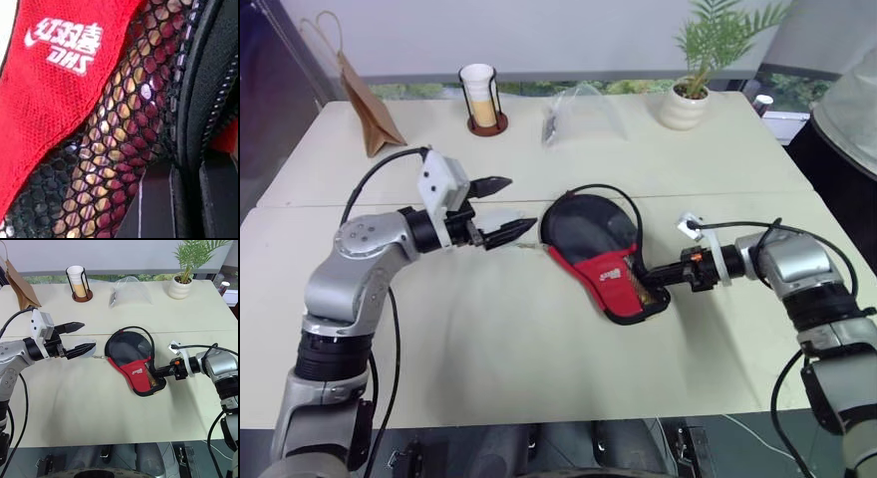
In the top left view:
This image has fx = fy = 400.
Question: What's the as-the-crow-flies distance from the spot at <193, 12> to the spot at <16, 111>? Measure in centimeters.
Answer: 7.4 cm.

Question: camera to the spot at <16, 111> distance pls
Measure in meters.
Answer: 0.137 m.

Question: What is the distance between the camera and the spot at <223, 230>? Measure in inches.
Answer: 2.5 in.

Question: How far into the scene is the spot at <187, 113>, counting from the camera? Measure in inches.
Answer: 3.5 in.

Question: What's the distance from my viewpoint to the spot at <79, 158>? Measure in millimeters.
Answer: 111 mm.

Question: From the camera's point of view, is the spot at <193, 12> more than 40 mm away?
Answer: Yes.

